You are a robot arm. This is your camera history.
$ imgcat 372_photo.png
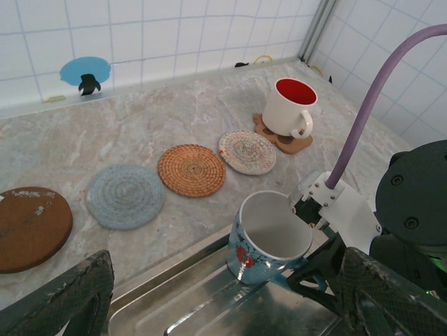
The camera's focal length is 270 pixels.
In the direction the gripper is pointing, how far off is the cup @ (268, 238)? around 20.4 centimetres
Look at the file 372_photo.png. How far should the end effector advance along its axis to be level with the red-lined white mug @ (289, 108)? around 40.8 centimetres
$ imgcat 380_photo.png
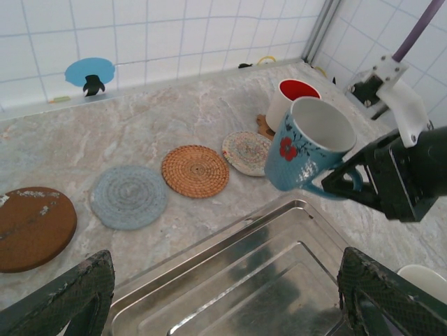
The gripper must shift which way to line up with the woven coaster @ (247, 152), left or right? right
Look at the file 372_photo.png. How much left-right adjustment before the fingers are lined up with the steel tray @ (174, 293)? 5.8 centimetres to the left
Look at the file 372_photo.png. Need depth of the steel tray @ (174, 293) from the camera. around 31.8 centimetres
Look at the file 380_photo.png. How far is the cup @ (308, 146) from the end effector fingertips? around 21.0 centimetres
